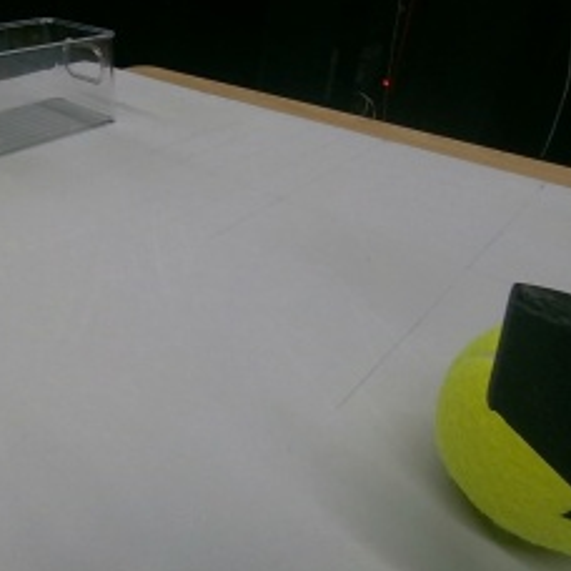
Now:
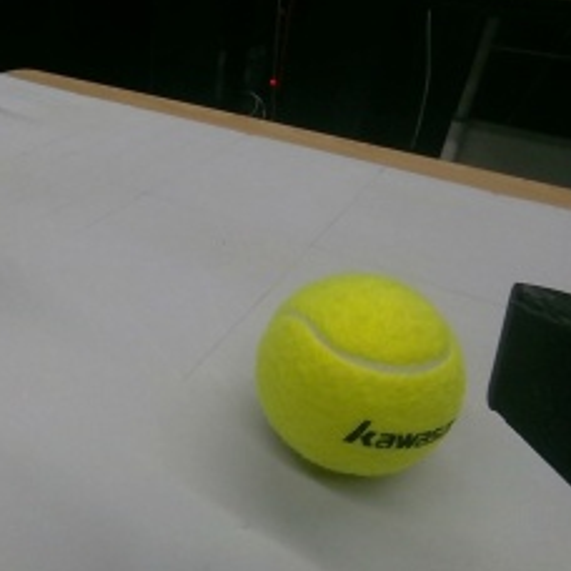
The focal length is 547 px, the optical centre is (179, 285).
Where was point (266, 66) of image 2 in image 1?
[380, 67]
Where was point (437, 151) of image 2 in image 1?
out of view
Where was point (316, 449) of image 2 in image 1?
[520, 520]
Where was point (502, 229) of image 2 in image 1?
out of view
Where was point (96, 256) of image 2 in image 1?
[230, 264]
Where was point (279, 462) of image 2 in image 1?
[453, 520]
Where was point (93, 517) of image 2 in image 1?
[245, 559]
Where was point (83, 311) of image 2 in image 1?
[220, 323]
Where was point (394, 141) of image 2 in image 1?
[520, 150]
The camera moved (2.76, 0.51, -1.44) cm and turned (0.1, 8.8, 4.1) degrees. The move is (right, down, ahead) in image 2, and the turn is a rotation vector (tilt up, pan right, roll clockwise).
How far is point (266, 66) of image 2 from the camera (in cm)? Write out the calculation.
In image 1: (380, 67)
Lens distortion: small
With the camera's turn undone = (380, 67) rotated by (-0.1, -8.8, -4.1) degrees = (274, 67)
Disparity in x = 274 - 266 = 8 px, too small to triangulate
Depth by eye: about 183.4 cm
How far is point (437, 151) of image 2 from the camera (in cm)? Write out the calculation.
In image 1: out of view, so can't triangulate
Depth by eye: about 147.2 cm
